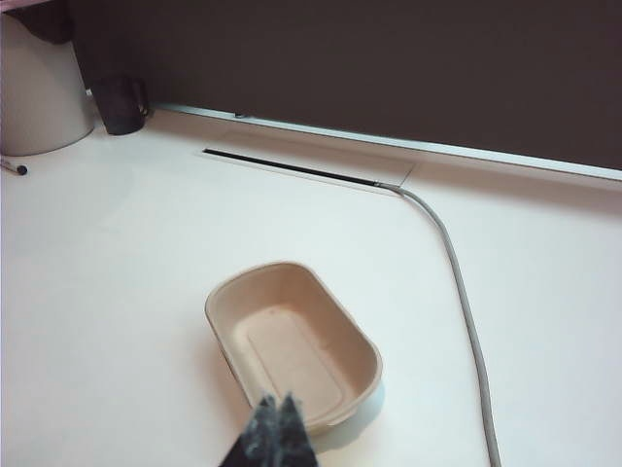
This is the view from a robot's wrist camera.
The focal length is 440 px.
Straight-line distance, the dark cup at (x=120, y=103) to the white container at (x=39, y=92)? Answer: Approximately 13.3 cm
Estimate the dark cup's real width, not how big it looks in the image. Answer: Approximately 9.4 cm
